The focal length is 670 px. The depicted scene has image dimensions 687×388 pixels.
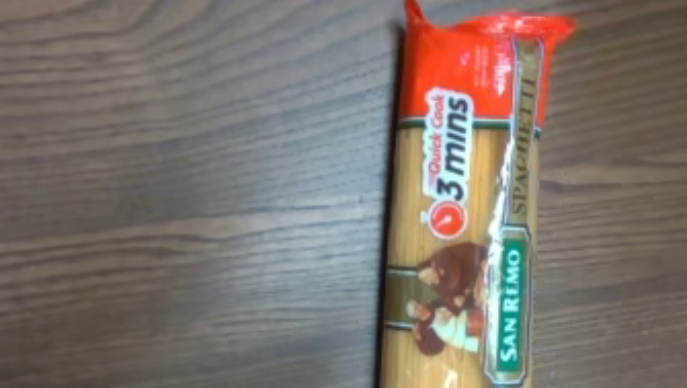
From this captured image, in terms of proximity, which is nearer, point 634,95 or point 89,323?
point 89,323

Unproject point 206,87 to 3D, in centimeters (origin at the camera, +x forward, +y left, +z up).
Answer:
(36.1, 6.9, 5.4)

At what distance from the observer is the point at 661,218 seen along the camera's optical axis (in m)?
0.385

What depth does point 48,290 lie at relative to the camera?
0.343 metres

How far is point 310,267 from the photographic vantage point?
1.177 feet

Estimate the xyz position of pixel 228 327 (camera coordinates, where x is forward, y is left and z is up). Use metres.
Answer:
(0.351, 0.059, -0.070)

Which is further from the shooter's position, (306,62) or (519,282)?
(306,62)

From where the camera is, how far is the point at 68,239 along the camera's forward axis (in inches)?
13.64

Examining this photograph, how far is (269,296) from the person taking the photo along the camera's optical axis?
0.355 metres

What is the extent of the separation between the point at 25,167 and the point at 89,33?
7.3 cm

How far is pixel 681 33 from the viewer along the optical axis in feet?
1.305

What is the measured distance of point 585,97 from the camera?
15.21 inches

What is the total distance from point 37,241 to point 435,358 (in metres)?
0.204

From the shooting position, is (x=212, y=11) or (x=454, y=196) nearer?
(x=454, y=196)

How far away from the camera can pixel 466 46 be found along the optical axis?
340 millimetres

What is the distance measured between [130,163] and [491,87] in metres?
0.185

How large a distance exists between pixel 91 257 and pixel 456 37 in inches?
8.40

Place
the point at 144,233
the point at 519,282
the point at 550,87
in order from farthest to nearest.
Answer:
the point at 550,87 → the point at 144,233 → the point at 519,282

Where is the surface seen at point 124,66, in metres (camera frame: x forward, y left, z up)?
(0.357, 0.108, 0.063)

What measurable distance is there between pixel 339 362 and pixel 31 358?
5.93 inches

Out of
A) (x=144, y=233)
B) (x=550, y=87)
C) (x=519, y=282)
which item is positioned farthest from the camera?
(x=550, y=87)

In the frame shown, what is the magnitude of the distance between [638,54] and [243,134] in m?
0.239

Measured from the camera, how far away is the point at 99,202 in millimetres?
350
